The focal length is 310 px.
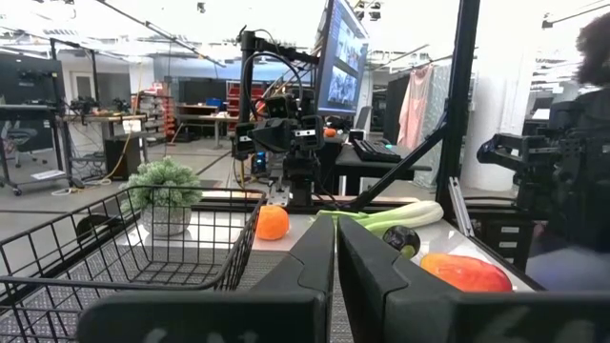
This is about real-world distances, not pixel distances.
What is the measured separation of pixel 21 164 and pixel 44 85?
0.859 m

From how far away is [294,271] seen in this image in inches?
2.60

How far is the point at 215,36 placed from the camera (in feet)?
13.285

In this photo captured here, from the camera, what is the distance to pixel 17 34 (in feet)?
12.146

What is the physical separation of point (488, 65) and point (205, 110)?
3526mm

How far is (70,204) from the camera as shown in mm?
2331

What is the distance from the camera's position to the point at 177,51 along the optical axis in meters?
4.161

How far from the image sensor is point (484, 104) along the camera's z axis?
3.549m

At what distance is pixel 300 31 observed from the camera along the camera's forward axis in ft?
12.656

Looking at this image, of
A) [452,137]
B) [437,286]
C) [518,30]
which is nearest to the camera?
[437,286]

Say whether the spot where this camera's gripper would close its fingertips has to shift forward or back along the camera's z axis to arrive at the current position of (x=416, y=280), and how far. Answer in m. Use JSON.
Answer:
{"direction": "back", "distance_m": 0.048}

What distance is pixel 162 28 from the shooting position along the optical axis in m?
3.989

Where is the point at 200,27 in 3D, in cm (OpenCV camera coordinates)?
(-139.4, -191.5, 399.0)

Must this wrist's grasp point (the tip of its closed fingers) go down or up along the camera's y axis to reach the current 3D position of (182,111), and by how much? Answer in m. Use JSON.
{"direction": "up", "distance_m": 0.860}

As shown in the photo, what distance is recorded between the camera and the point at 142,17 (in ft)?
12.855

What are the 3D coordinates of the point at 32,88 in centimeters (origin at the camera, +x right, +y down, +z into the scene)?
(-283.1, -88.8, 314.5)

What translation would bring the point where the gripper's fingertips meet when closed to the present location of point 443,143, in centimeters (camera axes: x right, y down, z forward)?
(30.8, -9.1, 61.0)

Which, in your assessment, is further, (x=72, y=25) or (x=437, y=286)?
(x=72, y=25)

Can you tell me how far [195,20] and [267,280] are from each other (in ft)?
15.109

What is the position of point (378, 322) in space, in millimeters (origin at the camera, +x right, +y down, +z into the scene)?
(14, 30, 62)

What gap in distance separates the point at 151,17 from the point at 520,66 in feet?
14.470

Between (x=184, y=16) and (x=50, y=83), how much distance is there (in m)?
1.709

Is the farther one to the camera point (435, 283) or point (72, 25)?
point (72, 25)

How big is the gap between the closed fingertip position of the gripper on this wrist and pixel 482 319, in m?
0.075

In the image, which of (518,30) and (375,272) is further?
(518,30)

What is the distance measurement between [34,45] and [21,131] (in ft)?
4.533

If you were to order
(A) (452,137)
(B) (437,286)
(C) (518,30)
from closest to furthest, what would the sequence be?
(B) (437,286) < (A) (452,137) < (C) (518,30)
